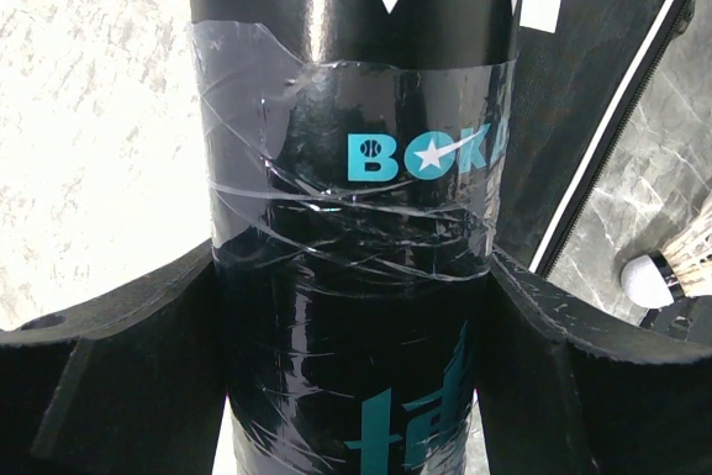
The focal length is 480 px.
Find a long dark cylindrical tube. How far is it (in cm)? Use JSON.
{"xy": [353, 5], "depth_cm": 6.9}
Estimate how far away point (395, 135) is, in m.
0.076
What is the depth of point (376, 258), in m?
0.082
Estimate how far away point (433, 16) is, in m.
0.072
